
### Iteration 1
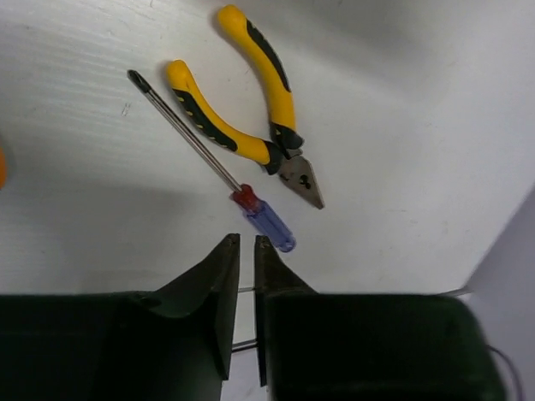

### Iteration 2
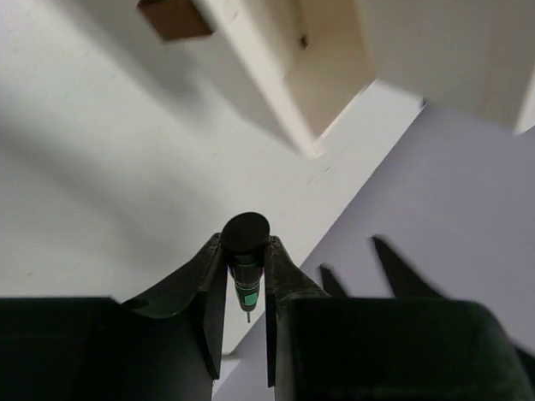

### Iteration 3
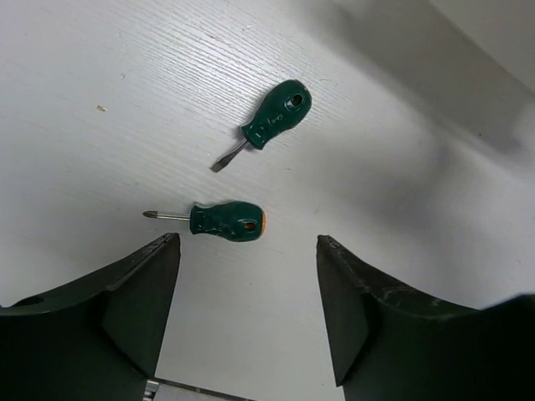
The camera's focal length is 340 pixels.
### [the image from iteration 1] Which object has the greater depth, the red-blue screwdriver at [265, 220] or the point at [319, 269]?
the point at [319, 269]

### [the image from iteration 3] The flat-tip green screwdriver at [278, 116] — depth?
~26cm

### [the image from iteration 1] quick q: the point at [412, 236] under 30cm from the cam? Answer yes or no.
no

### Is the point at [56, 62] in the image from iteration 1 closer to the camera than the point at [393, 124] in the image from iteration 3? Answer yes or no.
yes

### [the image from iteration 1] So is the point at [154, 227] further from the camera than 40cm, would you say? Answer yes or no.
no

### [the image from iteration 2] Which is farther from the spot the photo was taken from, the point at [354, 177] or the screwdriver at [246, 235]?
the point at [354, 177]

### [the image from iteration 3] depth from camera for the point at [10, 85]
~23cm

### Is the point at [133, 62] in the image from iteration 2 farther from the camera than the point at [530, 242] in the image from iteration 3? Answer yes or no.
no

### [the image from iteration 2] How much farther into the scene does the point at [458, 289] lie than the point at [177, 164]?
~26cm

